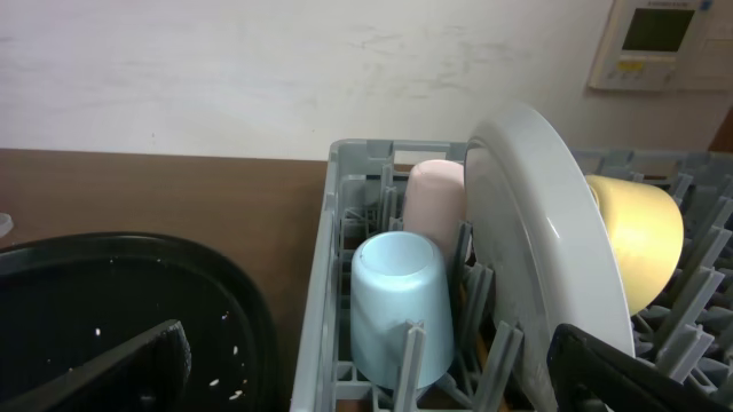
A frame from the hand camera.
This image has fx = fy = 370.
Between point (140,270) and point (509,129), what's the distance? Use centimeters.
About 35.6 cm.

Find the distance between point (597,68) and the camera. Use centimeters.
About 54.6 cm.

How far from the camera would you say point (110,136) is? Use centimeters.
About 61.1 cm.

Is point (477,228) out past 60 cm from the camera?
Nope.

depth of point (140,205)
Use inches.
About 18.7 in.

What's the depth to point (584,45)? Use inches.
About 21.1 in.

